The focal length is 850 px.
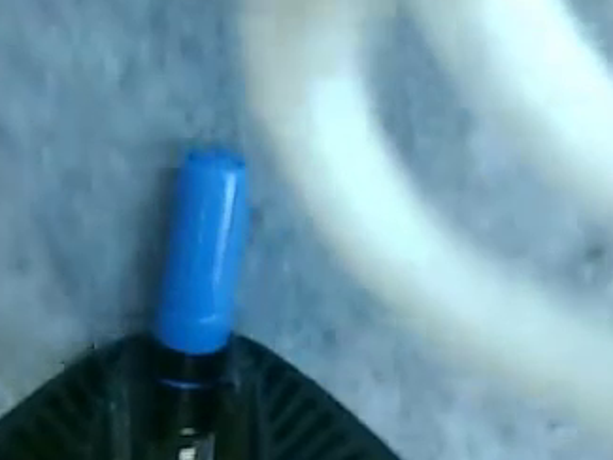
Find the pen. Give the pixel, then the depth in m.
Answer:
[197, 249], 0.105 m

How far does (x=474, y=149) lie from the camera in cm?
10.7

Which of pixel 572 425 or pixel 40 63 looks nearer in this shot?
pixel 40 63

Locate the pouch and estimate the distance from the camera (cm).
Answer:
[421,234], 11.2 cm

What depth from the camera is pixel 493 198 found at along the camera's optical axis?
11.0 cm

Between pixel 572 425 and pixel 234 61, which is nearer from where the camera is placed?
pixel 234 61

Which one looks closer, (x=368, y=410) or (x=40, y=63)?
(x=40, y=63)

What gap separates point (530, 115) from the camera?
10.6cm

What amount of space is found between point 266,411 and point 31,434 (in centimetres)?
2.8

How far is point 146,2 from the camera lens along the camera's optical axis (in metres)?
0.097

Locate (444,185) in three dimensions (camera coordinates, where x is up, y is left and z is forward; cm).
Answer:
(0.6, -1.7, 10.9)

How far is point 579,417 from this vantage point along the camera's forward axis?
4.88 inches

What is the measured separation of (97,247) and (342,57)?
0.132 feet

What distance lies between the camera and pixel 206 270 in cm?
10.6

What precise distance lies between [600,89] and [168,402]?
0.066 meters

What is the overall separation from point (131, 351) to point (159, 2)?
0.044 metres

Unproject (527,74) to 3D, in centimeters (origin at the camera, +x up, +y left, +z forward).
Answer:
(1.9, -2.6, 10.4)

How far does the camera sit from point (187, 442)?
4.36 inches

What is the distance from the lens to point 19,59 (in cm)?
9.9
